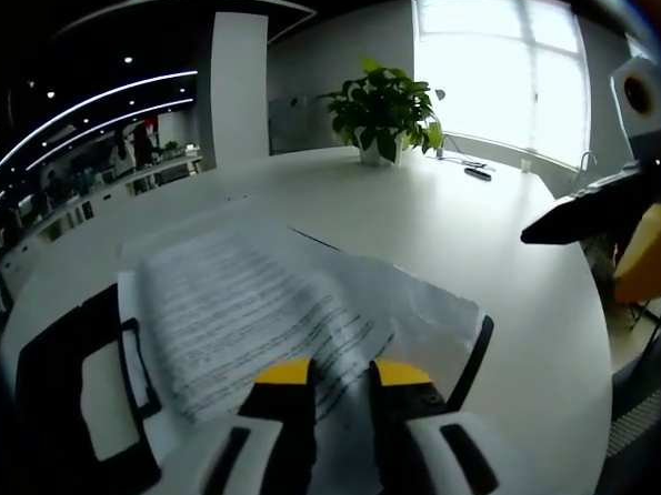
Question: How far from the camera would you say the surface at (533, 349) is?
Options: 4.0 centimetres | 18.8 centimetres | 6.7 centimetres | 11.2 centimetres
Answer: 11.2 centimetres

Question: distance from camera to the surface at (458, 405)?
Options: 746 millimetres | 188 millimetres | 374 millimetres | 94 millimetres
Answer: 94 millimetres

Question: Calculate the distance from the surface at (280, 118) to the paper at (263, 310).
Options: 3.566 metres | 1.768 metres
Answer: 3.566 metres

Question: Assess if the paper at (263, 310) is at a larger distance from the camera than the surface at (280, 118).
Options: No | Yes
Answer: No

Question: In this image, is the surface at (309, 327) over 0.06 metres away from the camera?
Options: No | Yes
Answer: Yes

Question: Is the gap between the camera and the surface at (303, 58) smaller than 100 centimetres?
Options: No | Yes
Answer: No

